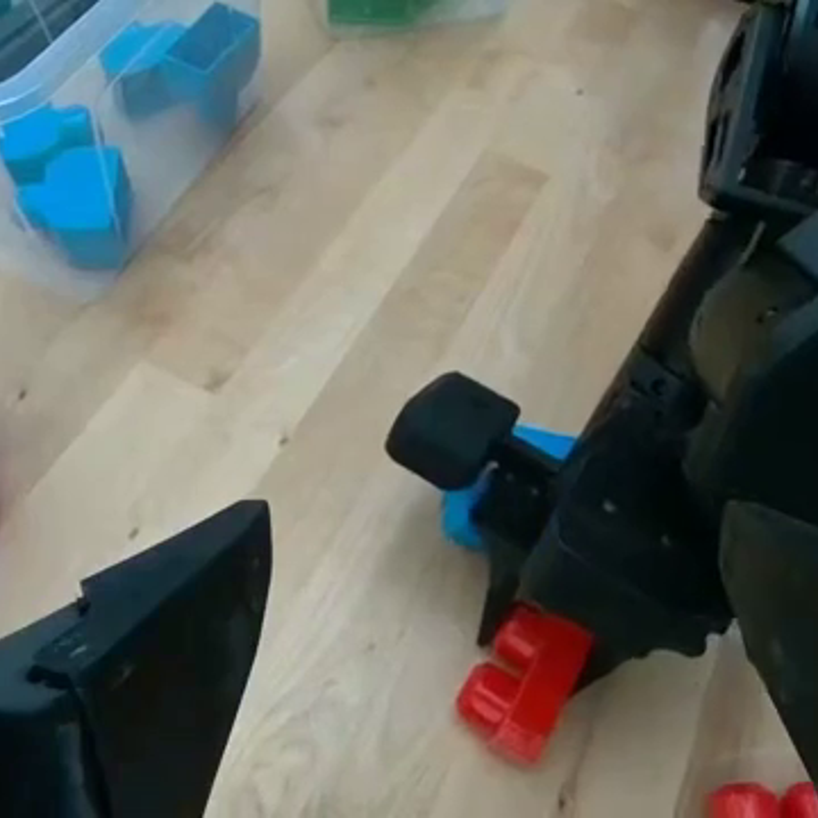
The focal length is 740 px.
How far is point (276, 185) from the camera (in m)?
0.476
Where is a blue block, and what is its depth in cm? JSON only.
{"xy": [78, 203], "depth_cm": 37.9}
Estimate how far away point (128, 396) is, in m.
0.393
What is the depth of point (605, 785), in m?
0.322
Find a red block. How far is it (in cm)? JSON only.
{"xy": [512, 700], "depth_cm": 30.5}
